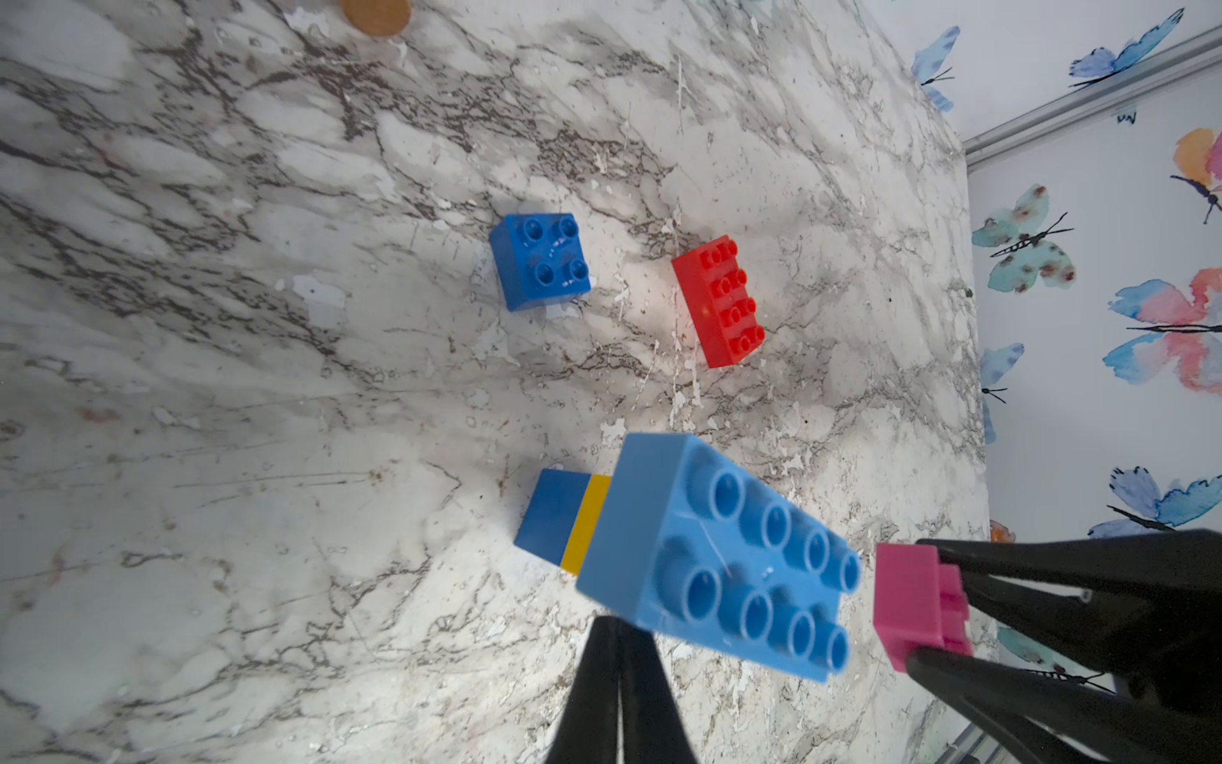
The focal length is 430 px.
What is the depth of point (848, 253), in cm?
38.4
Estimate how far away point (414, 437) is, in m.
0.157
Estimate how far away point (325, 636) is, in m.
0.137
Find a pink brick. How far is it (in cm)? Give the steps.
Location: (918, 587)
Opposite edges: (874, 609), (967, 602)
Size in pixels = sqrt((967 - 874)^2 + (609 - 602)^2) = 93 px
True size ≈ 2.9 cm
Depth = focal length * true size / size in pixels = 430 * 2.9 / 93 = 13.4 cm
